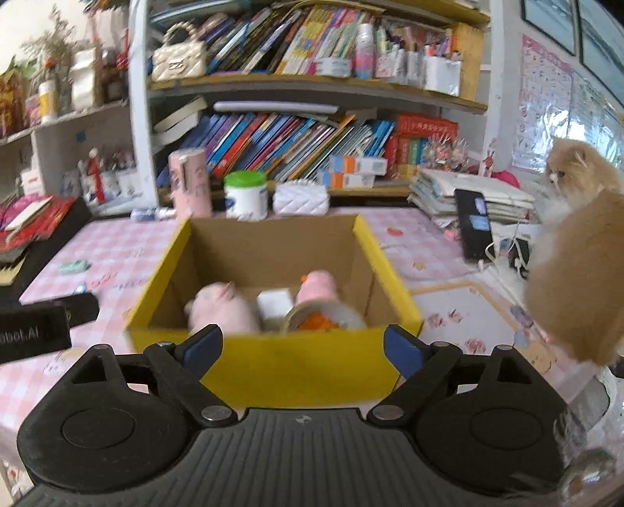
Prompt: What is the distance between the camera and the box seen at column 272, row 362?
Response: Looks like 0.22 metres.

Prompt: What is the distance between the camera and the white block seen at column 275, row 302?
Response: Approximately 0.38 metres.

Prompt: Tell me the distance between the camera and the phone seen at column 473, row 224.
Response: Estimated at 0.52 metres.

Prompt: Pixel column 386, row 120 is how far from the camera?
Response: Its depth is about 0.76 metres.

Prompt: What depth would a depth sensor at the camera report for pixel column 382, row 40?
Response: I'd say 0.57 metres.

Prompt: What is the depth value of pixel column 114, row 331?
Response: Maybe 0.34 metres.

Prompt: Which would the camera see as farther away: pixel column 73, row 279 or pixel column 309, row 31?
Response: It's pixel column 309, row 31.

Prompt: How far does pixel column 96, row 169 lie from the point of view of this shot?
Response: 0.58 metres or so.

